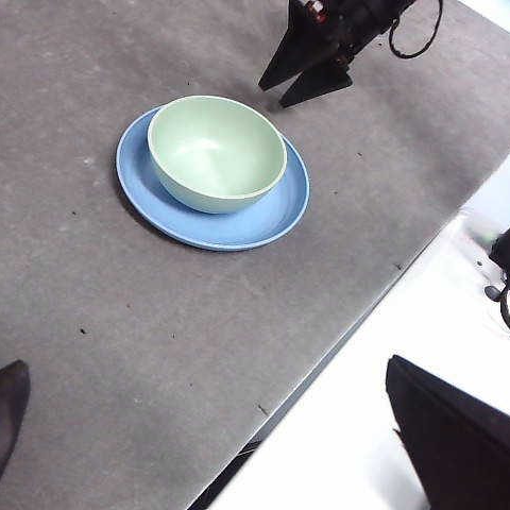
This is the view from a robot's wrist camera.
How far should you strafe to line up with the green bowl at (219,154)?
0.9 cm to the right

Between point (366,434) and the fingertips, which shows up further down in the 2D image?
point (366,434)

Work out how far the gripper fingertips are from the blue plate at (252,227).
36.6 cm

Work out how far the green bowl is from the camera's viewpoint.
52.5 cm

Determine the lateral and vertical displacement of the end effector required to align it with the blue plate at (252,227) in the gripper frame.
4.1 cm to the right, then 7.2 cm down

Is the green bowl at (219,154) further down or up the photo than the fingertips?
up

